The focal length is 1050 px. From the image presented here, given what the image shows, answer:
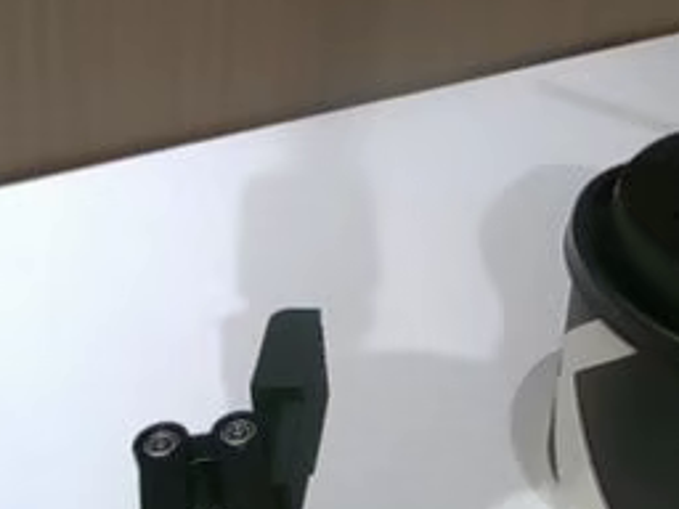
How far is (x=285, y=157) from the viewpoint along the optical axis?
1.472 ft

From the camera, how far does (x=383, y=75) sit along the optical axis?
1.597 ft

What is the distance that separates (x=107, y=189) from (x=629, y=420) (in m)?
0.237

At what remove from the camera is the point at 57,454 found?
0.325 meters

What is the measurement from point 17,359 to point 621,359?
0.639 feet

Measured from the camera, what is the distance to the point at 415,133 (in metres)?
0.470

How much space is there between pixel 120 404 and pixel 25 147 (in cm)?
12.3

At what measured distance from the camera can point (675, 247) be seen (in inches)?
9.72

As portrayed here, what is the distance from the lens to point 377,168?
44.8 centimetres

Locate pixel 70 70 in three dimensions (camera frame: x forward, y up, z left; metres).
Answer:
(0.401, 0.069, 0.098)

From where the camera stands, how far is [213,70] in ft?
1.425

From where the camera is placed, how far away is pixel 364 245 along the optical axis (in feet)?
1.337

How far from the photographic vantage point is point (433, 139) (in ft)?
1.534

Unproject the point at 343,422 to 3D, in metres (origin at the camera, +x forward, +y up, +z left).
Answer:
(0.339, -0.052, -0.003)

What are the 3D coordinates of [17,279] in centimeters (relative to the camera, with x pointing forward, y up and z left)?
(38.2, -0.7, 10.8)

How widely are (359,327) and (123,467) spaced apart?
92 millimetres

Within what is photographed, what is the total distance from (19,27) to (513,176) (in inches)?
8.06
